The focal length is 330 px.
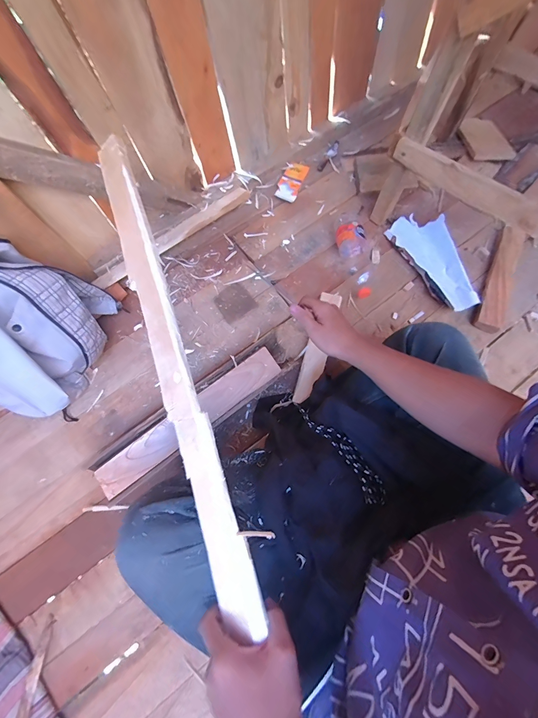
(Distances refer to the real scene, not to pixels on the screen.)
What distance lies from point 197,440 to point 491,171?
99.5 cm

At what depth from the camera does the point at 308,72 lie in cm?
75.5

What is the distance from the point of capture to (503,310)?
70.6 cm

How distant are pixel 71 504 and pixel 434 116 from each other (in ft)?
3.19

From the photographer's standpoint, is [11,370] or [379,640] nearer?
[379,640]

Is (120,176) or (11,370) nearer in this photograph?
(120,176)

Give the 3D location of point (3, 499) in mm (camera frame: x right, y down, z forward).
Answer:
(-504, 267, 617)

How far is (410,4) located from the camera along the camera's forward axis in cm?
81.6

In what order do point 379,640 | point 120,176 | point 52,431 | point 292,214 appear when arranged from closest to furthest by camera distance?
point 379,640 < point 120,176 < point 52,431 < point 292,214

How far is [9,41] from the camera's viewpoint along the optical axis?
445 mm

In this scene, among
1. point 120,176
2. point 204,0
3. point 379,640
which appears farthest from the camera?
point 204,0

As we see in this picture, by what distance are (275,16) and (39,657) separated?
1.20 meters

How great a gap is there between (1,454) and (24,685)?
0.38m

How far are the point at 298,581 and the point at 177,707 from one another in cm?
37.1

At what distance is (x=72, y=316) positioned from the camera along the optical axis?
58.6cm

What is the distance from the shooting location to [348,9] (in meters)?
0.70

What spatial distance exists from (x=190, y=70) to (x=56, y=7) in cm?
22.1

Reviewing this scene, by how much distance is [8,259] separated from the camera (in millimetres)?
558

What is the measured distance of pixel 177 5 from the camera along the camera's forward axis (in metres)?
0.52

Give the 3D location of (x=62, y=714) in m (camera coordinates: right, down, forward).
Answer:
(-0.321, 0.552, 0.505)

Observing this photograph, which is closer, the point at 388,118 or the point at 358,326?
the point at 358,326

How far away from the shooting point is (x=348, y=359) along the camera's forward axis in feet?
1.60

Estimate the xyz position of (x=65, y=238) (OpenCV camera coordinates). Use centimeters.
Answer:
(-42.0, -24.8, 67.2)
